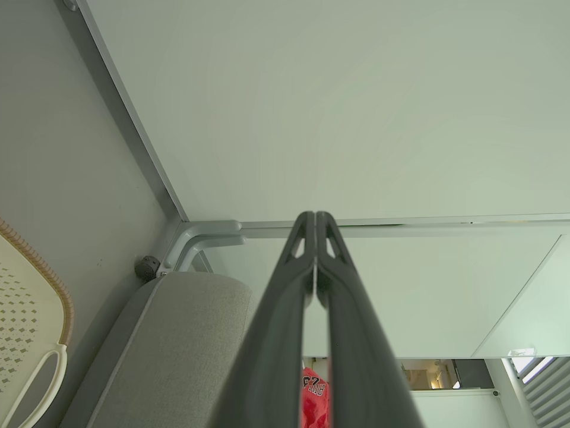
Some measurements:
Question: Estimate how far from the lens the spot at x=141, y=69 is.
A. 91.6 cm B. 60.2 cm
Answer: B. 60.2 cm

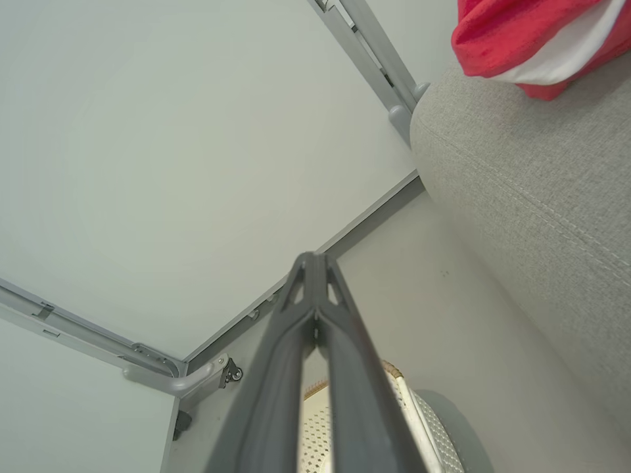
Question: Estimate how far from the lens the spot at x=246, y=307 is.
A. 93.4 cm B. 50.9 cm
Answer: A. 93.4 cm

